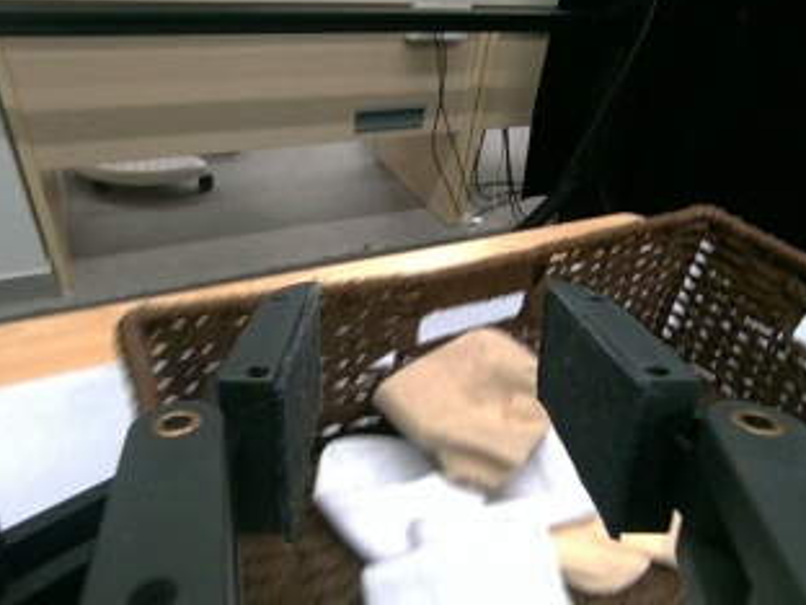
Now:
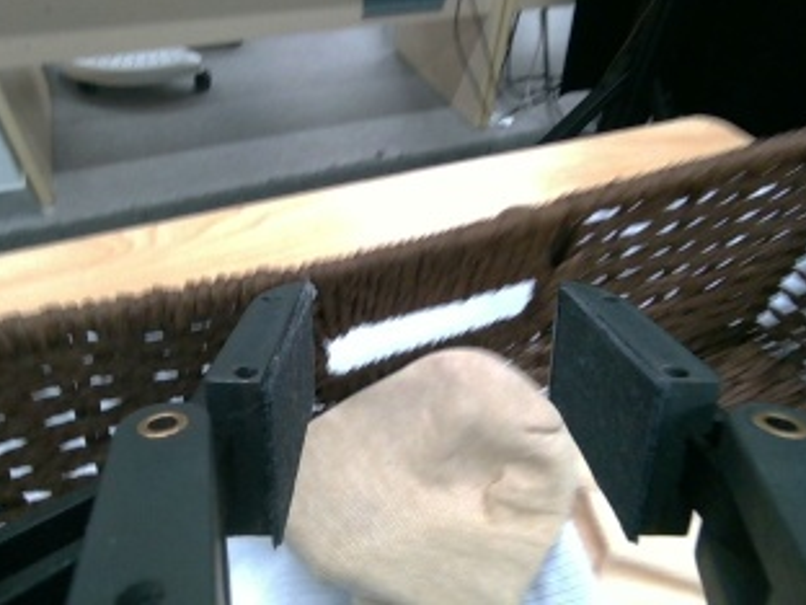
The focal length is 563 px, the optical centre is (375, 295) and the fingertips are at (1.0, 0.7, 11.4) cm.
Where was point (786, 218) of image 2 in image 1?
[665, 265]
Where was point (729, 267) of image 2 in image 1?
[636, 294]
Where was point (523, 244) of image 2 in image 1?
[516, 269]
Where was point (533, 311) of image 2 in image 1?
[524, 314]
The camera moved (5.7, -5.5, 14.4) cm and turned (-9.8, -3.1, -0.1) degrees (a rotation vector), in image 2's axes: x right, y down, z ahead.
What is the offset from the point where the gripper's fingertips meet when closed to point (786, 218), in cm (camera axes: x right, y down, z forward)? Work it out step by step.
Match in image 1: (665, 265)
Lens distortion: small
Corrected for the turn = (665, 265) rotated by (9.8, 3.1, 0.1) degrees = (713, 165)
Parallax in x = 713 - 786 = -73 px
Pixels from centre = 713 - 375 = 338 px
Depth = (focal length · move right - pixels from centre · move ahead) / parallax = (563 · 5.7 - 338 · 14.4) / (-73) = (3209.1 - 4867.2) / (-73) = -1658.1 / (-73) = 22.7 cm
Right of the camera ≈ 16.8 cm
Down from the camera ≈ -3.1 cm
From the fingertips = (right, down, depth) - fingertips = (16.8, -3.1, 22.7) - (1.0, 0.7, 11.4) = (15.8, -3.8, 11.3) cm
Between the fingers? no
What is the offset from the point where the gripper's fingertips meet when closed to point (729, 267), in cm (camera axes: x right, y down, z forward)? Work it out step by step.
Match in image 1: (636, 294)
Lens distortion: small
Corrected for the turn = (636, 294) rotated by (9.8, 3.1, 0.1) degrees = (679, 196)
Parallax in y = 196 - 267 = -71 px
Pixels from centre = 196 - 295 = -99 px
Depth = (focal length · move down - pixels from centre · move ahead) / parallax = (563 · (-5.5) - (-99) · 14.4) / (-71) = (-3096.5 - (-1425.6)) / (-71) = -1670.9 / (-71) = 23.5 cm
Right of the camera = (x - centre x) · depth / focal length = (729 - 375) · 23.5 / 563 = 14.8 cm
Down from the camera = (y - centre y) · depth / focal length = (267 - 295) · 23.5 / 563 = -1.2 cm
From the fingertips = (right, down, depth) - fingertips = (14.8, -1.2, 23.5) - (1.0, 0.7, 11.4) = (13.8, -1.9, 12.1) cm
Between the fingers? no
